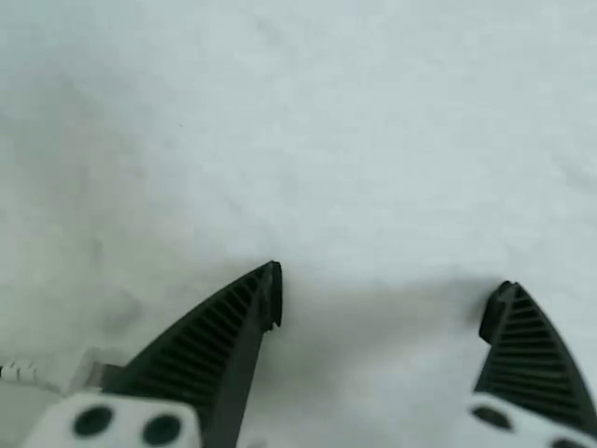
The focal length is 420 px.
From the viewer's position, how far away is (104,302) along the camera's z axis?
134 mm

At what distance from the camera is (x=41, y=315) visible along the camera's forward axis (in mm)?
137

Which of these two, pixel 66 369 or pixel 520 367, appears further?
pixel 66 369

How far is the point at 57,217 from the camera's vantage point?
12.9 cm

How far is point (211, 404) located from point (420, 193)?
75 mm

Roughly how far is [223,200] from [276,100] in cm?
3.2

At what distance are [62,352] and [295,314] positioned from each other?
0.258ft

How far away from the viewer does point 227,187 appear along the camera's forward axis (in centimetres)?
12.2

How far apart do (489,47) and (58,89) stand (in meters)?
0.119

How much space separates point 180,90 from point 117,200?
3.8 centimetres

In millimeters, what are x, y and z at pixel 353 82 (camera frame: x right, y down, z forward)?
(13, -38, 113)

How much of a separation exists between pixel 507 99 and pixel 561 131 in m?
0.016

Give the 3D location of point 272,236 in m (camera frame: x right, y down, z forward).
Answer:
(-0.010, 0.004, 0.124)

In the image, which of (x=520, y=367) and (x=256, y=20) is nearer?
(x=520, y=367)

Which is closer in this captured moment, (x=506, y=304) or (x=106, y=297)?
(x=506, y=304)

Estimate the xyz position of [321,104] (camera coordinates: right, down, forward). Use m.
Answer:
(0.004, -0.033, 0.115)

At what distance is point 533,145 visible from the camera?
112mm

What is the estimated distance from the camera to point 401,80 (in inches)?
4.39

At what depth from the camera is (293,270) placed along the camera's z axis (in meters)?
0.126

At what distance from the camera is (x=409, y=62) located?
0.110m

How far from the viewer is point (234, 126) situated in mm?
118
